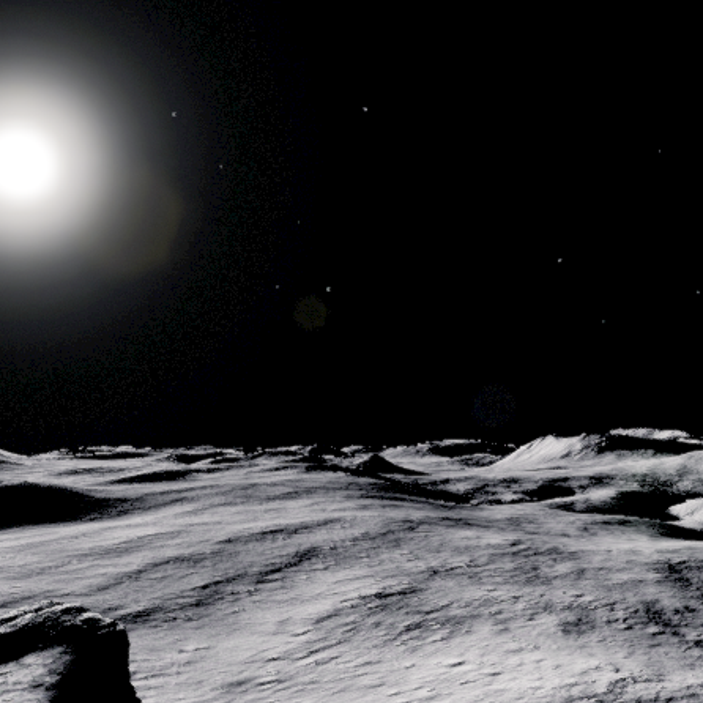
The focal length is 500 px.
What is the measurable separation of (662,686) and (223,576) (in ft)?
159

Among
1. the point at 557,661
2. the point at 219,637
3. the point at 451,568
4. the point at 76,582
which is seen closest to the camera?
the point at 557,661

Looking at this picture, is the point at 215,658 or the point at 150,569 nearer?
the point at 215,658

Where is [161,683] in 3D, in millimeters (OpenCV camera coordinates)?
(-12506, 22488, 34753)

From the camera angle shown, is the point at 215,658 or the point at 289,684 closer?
the point at 289,684

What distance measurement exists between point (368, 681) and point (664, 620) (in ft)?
81.6

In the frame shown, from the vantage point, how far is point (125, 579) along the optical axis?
6211 centimetres

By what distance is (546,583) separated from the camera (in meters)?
48.2

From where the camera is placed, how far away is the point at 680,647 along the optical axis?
3232 cm

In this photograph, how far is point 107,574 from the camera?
6481 centimetres

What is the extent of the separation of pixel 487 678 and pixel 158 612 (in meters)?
35.1

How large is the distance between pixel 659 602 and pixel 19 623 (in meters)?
49.1

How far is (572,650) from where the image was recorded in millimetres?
31703

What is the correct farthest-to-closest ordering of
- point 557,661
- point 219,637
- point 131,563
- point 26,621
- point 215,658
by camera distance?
point 131,563
point 219,637
point 215,658
point 26,621
point 557,661

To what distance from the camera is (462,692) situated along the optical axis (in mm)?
25853

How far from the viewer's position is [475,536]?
73.6 meters

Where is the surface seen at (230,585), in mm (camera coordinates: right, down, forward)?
(-12993, 26313, 56892)

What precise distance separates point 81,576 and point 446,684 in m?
54.5

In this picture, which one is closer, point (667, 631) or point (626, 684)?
point (626, 684)

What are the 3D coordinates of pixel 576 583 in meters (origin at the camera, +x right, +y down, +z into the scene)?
(22.29, 23.16, 47.70)

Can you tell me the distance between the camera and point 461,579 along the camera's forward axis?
170 ft

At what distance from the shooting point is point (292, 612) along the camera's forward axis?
46.9 metres

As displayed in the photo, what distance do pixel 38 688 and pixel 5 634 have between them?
29.0 feet
